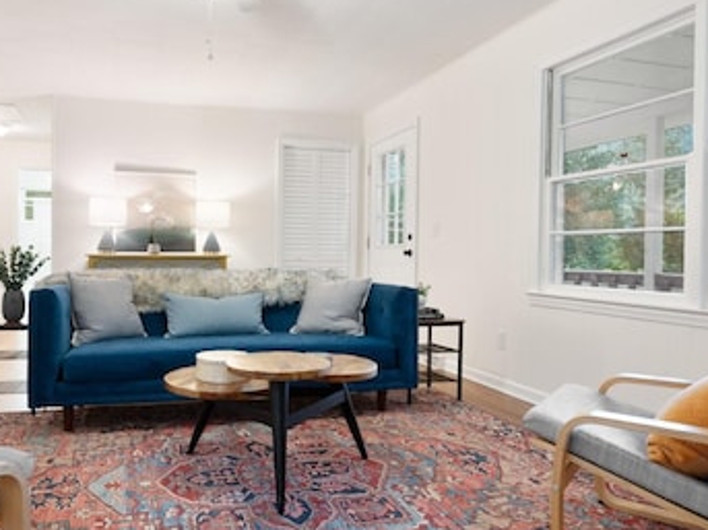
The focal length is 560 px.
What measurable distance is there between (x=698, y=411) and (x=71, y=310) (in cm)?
288

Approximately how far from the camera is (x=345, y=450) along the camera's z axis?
2.65 m

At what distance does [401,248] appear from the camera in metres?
5.57

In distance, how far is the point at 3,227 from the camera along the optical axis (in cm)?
681

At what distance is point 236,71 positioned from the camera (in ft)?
15.3

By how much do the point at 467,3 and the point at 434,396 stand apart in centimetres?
250

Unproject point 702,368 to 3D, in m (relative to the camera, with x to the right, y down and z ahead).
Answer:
(1.53, 0.46, 2.81)

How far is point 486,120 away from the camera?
4328 mm

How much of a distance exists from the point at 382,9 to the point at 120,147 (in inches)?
122

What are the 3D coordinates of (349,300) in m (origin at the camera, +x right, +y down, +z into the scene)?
(-0.05, 0.22, 3.59)

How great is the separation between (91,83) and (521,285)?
13.2 feet

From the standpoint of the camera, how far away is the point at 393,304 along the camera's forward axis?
3459 millimetres

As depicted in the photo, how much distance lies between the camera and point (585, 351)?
11.2ft

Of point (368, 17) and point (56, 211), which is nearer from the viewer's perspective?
point (368, 17)

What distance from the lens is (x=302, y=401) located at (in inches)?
131

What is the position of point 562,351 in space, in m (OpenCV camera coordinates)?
(1.20, 0.51, 3.58)

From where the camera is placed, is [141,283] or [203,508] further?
[141,283]

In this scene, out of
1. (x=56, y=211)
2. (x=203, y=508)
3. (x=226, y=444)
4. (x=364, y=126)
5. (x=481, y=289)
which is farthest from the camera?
(x=364, y=126)

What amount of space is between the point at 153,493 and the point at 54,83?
4.23 meters

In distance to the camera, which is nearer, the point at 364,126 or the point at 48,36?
the point at 48,36

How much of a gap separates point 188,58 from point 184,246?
2.00 m

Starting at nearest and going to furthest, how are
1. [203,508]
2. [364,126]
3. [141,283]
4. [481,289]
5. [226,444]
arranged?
[203,508] < [226,444] < [141,283] < [481,289] < [364,126]

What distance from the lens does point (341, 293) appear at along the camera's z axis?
3.61m
